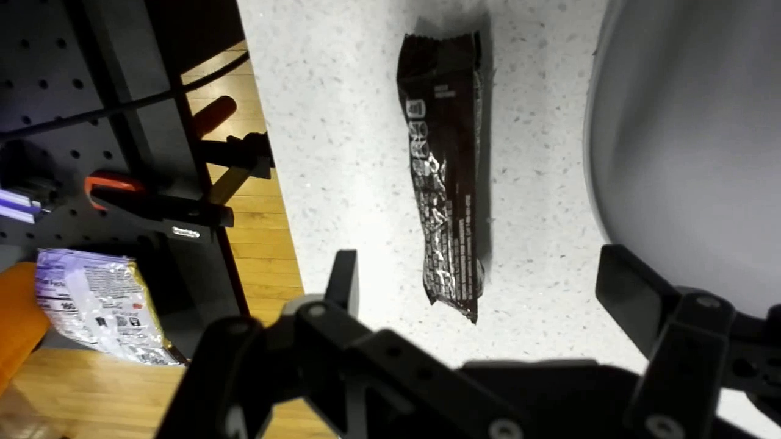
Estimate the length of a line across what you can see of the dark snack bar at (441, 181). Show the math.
True span ≈ 12.3 cm
Edges: (438, 40), (445, 302)
Span in the image = √((445 - 438)² + (302 - 40)²) = 262 px
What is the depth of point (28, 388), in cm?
205.5
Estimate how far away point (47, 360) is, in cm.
190.9
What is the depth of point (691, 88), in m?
0.18
